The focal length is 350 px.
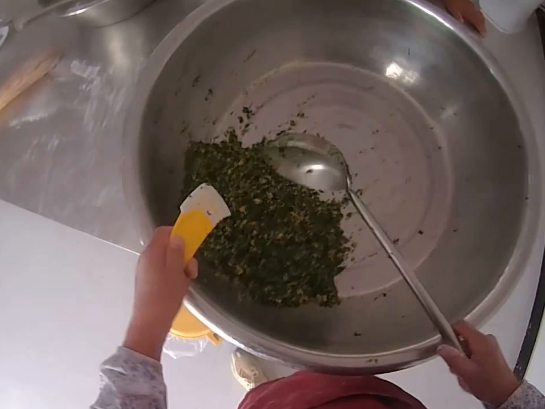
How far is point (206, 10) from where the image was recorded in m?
0.518

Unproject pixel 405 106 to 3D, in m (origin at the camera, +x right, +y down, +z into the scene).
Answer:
(0.273, -0.206, 0.672)

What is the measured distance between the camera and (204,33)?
0.531 m

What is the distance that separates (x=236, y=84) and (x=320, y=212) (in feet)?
0.976

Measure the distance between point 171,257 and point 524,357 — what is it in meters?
1.253

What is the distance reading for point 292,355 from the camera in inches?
16.19

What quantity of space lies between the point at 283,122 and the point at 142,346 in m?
0.504

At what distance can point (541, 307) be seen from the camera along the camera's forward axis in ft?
3.105

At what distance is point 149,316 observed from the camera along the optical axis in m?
0.298

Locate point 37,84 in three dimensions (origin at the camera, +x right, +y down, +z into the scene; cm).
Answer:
(-57.5, -32.9, 71.3)

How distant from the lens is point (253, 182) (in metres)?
0.613

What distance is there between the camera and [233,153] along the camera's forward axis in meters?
0.628

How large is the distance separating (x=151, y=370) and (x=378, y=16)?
26.39 inches

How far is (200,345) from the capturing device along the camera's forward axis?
2.909ft

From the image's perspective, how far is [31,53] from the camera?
2.502 ft

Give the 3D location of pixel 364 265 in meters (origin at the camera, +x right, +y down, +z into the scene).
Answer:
(0.166, 0.105, 0.609)
